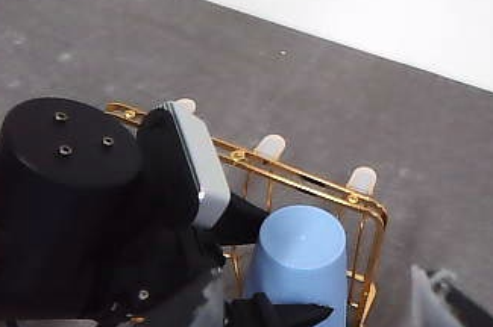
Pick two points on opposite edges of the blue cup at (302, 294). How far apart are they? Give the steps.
Physical size ≈ 5.9 cm
Opposite edges: (244, 294), (346, 294)
Size in the image = 346 - 244 = 102 px
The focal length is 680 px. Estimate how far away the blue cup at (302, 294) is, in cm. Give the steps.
Distance from the camera = focal length × physical size / size in the image = 680 × 5.9 / 102 = 39.3 cm
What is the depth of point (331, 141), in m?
0.757
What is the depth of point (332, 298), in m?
0.391
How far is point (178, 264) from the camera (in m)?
0.323
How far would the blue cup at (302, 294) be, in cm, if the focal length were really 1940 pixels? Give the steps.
Distance from the camera = focal length × physical size / size in the image = 1940 × 5.9 / 102 = 112.2 cm
